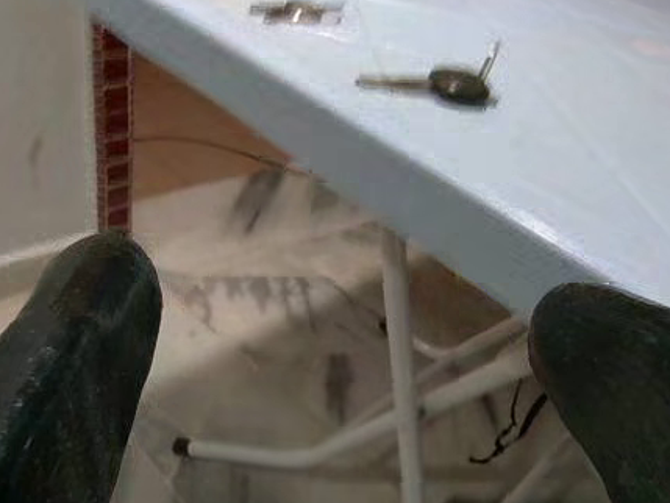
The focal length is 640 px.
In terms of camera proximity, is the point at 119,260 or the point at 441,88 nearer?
the point at 119,260

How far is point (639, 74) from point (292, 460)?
24.79 inches

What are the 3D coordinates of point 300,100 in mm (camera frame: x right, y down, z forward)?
(-19, -82, 347)

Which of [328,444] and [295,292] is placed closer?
[328,444]

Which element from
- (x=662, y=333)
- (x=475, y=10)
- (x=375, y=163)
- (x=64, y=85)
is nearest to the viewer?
(x=662, y=333)

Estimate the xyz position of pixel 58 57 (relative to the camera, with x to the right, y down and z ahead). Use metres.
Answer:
(-0.424, -0.299, 0.959)

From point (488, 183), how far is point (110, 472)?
24.8cm

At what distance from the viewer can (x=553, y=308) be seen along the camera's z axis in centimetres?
10.1

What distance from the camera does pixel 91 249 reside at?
0.301 ft

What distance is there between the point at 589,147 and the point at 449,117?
0.08 meters

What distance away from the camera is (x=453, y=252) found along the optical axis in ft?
0.99

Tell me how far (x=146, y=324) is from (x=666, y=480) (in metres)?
0.07

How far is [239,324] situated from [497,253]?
3.038 feet

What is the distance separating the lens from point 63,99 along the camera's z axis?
1.00 metres

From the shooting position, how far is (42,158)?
3.353ft

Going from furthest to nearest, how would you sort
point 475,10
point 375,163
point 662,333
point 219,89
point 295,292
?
point 295,292 → point 475,10 → point 219,89 → point 375,163 → point 662,333

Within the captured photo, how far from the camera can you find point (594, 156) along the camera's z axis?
348 mm

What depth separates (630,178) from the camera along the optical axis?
33.5cm

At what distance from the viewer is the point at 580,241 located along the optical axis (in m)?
0.27

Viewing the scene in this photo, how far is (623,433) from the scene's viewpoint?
0.268ft

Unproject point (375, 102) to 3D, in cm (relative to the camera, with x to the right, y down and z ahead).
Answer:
(2.2, -8.1, 34.6)

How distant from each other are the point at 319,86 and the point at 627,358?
0.957 ft

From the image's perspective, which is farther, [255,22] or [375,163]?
[255,22]
